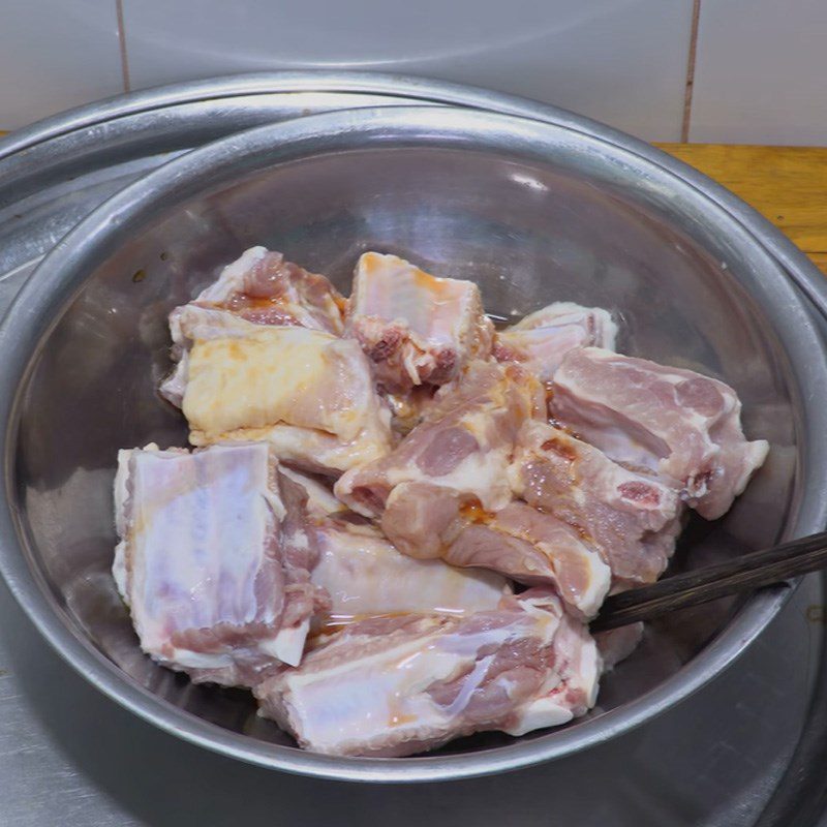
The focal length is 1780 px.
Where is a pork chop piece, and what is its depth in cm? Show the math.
Location: (436, 679)
Edges: (263, 710), (598, 654)
Span in pixels = sqrt((598 - 263)^2 + (710 - 654)^2) = 340 px
Actual span: about 9.0 cm
Depth = focal length * actual span / span in pixels = 1780 * 9.0 / 340 = 47.1 cm
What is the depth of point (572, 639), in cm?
48.2
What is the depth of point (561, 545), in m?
0.486
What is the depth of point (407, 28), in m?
0.613
